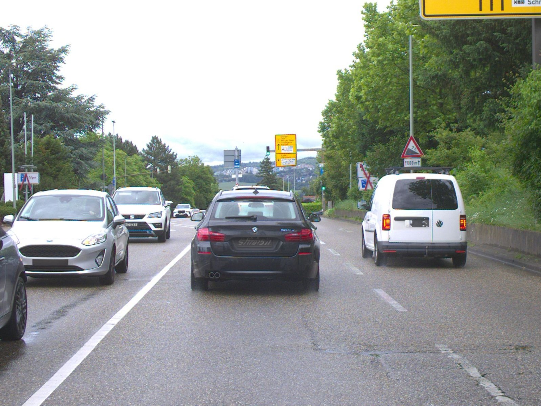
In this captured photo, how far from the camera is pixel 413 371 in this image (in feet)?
30.7

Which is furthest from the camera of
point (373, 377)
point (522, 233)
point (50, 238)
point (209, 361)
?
point (522, 233)

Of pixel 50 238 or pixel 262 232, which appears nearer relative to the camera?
pixel 262 232

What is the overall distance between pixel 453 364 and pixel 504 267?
1179cm

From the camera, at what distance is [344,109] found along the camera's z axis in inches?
3110

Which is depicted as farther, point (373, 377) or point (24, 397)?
point (373, 377)

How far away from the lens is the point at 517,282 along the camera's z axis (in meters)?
17.9

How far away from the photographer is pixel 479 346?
35.9 ft

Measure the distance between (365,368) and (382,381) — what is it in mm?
573

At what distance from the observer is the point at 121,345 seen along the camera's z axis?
10.6 meters

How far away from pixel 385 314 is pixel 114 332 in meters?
3.28

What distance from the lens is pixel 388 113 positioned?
51851mm

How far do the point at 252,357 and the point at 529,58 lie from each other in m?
18.8

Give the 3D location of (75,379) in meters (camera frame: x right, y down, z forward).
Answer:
(-1.49, 1.34, 8.88)

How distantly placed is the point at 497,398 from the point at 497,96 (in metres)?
20.8

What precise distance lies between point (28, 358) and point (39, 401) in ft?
6.65

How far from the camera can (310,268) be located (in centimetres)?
1523

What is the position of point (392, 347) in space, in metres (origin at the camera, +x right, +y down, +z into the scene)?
(1.12, 1.32, 10.69)

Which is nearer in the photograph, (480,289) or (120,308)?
(120,308)

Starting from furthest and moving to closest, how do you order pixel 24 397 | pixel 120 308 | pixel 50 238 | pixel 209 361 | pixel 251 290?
pixel 50 238 > pixel 251 290 > pixel 120 308 > pixel 209 361 > pixel 24 397

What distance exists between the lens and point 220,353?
1022 centimetres

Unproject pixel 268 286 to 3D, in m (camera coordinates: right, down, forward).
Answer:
(-0.03, 1.20, 16.79)

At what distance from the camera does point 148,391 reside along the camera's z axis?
8378 millimetres
